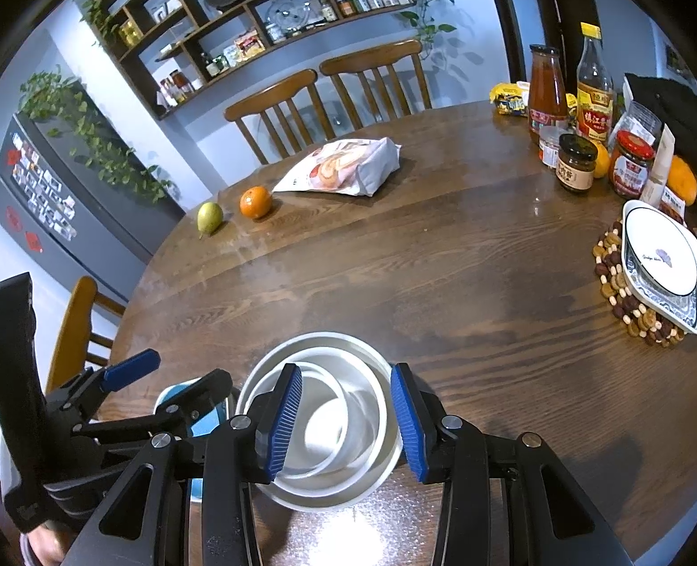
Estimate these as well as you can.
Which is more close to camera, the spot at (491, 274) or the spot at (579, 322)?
That would be the spot at (579, 322).
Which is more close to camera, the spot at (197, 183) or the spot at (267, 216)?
That would be the spot at (267, 216).
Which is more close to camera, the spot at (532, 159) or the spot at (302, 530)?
That would be the spot at (302, 530).
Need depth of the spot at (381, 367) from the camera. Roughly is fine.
19 cm or so.
